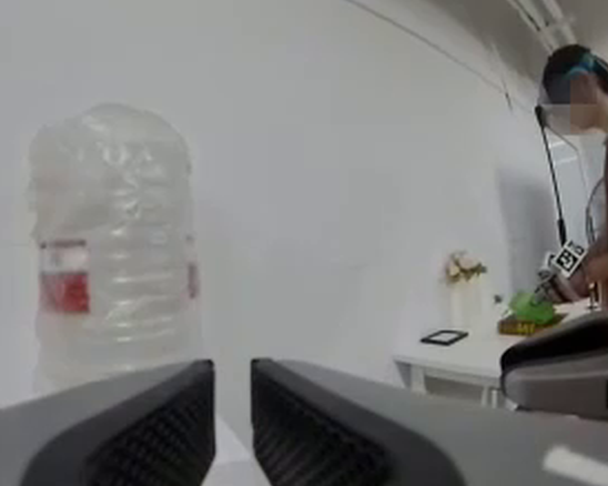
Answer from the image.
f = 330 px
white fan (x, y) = No white fan in this image.
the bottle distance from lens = 38.0 cm.
